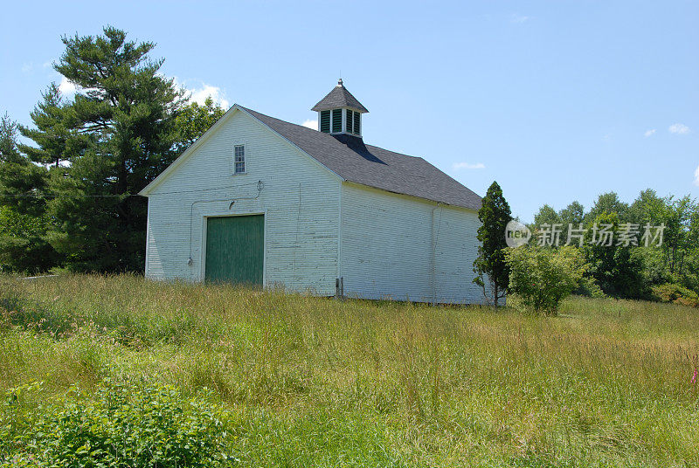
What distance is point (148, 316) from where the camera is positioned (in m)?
10.7

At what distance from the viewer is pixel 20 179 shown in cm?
3422

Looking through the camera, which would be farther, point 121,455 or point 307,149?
point 307,149

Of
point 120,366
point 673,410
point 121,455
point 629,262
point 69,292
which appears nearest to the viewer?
point 121,455

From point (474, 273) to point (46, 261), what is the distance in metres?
24.4

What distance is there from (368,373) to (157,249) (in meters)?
16.8

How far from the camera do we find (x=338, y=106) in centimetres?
2570

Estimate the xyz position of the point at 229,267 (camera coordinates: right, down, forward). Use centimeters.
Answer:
(-410, 115, 2089)

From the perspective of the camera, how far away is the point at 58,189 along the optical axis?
30.4 meters

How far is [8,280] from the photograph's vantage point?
15688 millimetres

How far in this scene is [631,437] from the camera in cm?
597

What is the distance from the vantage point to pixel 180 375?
24.7 ft

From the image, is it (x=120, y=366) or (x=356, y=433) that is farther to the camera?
(x=120, y=366)

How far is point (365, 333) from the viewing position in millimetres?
9602

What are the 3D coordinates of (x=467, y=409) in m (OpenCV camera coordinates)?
(1.26, 1.86, 6.50)

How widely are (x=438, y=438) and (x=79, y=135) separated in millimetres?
31669

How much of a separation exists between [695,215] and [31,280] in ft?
200

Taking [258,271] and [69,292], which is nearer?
[69,292]

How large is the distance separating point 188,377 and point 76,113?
30576 millimetres

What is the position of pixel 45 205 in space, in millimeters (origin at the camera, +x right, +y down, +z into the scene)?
(-16593, -1552, 33438)

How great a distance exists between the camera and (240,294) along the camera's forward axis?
510 inches

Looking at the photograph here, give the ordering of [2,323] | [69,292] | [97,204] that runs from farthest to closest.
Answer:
[97,204]
[69,292]
[2,323]

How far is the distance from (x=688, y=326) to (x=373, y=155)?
46.5ft
